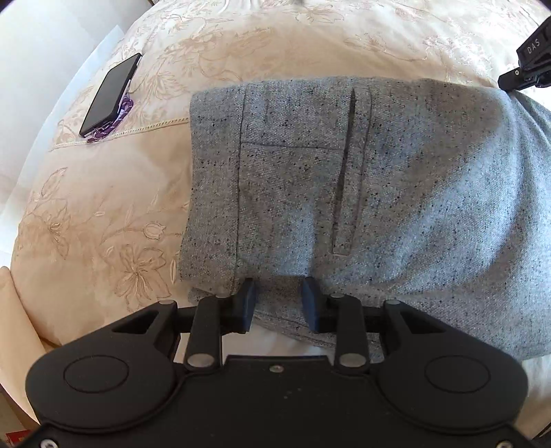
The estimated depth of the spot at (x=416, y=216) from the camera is 12.2 centimeters.
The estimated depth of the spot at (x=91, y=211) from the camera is 21.7 centimeters.
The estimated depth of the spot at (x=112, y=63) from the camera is 32.6 centimeters.
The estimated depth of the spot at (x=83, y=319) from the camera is 18.2 centimeters.
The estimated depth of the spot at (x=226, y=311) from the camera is 9.7 centimeters.
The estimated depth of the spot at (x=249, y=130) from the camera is 14.2 centimeters.
